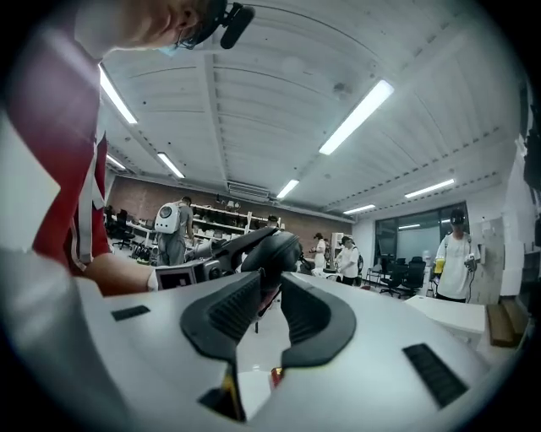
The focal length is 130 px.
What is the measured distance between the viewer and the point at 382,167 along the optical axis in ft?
6.702

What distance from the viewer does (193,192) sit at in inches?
169.81

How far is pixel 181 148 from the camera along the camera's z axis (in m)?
2.535

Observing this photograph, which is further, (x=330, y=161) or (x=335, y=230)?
(x=335, y=230)

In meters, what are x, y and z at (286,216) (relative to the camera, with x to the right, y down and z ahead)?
(0.645, 0.202, 4.758)

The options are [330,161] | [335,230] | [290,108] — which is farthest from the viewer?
[335,230]

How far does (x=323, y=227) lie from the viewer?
192.77 inches

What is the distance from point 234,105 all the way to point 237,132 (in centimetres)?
54.4

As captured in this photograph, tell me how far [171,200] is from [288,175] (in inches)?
170.19

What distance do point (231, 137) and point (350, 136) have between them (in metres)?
2.080

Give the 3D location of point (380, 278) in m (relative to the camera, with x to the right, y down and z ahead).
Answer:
(3.614, 2.218, 3.065)

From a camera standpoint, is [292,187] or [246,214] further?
[246,214]

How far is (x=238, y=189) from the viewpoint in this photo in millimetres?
3981

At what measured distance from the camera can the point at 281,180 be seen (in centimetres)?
356.5

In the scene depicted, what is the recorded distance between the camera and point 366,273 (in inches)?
156.12

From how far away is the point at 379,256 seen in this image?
13.051 feet

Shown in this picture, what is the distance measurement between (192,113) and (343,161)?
9.577 feet
